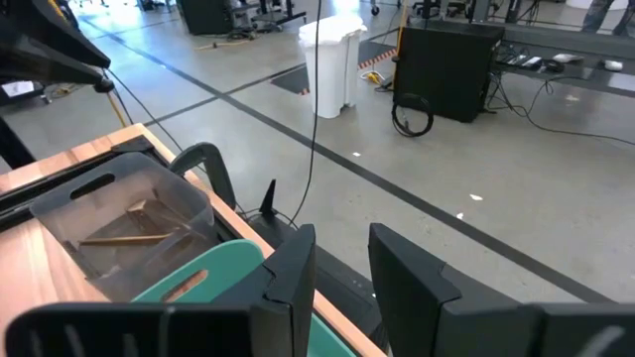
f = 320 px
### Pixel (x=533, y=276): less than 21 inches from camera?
Nope

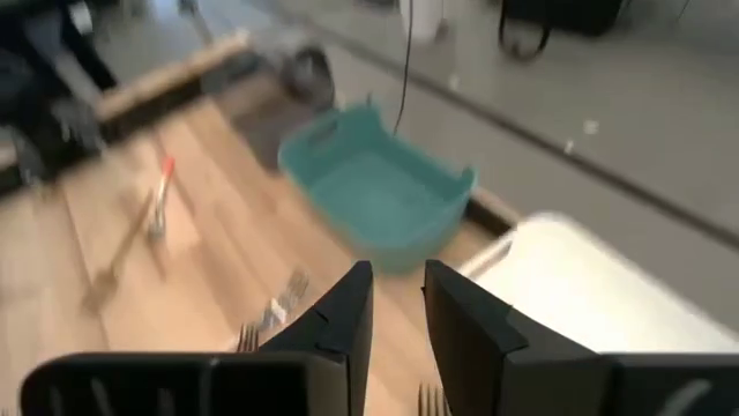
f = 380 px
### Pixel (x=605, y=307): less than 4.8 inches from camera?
Nope

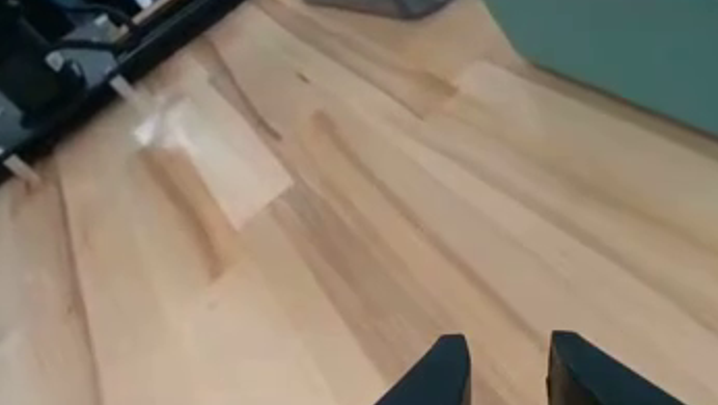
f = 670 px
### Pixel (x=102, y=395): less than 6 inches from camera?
Nope

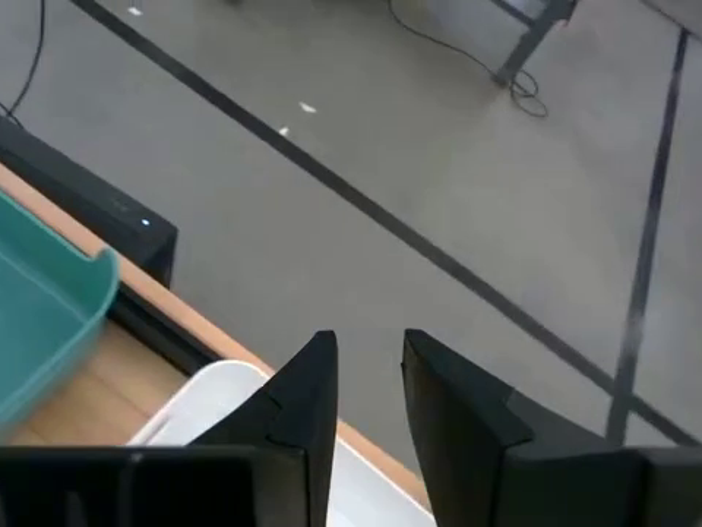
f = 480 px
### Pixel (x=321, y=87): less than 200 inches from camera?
Yep

